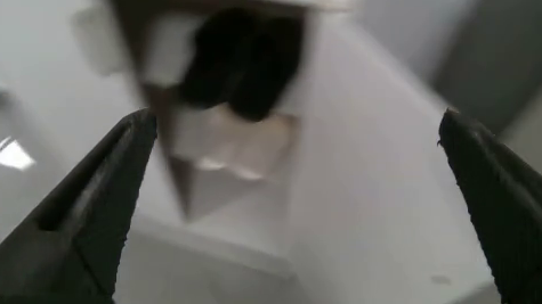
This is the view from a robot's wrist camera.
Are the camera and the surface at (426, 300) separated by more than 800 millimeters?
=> Nope.
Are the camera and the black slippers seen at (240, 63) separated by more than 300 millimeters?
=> Yep.
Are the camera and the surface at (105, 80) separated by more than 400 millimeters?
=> Yep.
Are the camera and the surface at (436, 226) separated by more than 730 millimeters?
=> Nope.
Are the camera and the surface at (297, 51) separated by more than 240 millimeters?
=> Yep.
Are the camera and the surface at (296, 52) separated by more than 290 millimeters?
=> Yep.
